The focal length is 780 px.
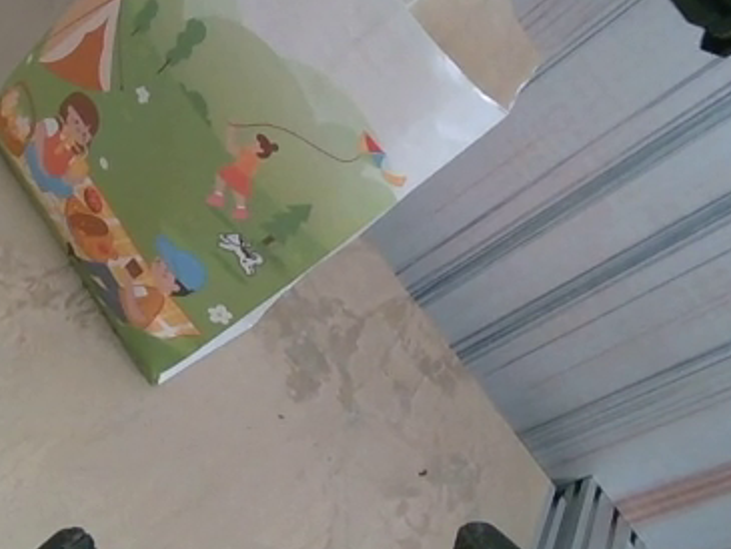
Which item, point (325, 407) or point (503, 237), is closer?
point (325, 407)

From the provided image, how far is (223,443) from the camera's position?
0.482 meters

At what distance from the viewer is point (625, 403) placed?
0.778 metres

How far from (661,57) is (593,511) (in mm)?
426

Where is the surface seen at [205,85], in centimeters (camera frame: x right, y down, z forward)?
(-7.5, -8.8, 36.1)

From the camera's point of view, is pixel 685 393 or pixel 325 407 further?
pixel 685 393

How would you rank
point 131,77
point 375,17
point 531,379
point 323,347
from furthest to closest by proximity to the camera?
point 531,379
point 323,347
point 131,77
point 375,17

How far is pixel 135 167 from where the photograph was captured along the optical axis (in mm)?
397

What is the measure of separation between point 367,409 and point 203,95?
1.041 ft

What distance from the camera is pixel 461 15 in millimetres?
484

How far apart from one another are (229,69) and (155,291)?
0.137m

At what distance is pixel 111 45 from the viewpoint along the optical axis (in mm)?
382

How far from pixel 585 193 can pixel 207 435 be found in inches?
16.31

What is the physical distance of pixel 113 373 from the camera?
1.463ft

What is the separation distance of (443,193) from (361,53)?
447 millimetres

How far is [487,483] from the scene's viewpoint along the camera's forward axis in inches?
26.67

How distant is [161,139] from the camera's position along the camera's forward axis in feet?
1.255

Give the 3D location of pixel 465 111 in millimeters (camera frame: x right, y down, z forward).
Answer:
(40, -67, 330)

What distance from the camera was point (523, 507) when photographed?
0.702 meters

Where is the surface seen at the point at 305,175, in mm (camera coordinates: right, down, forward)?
(-28, -46, 361)

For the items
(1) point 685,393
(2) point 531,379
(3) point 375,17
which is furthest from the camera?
(2) point 531,379

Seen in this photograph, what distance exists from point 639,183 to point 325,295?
286mm

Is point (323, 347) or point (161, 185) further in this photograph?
point (323, 347)
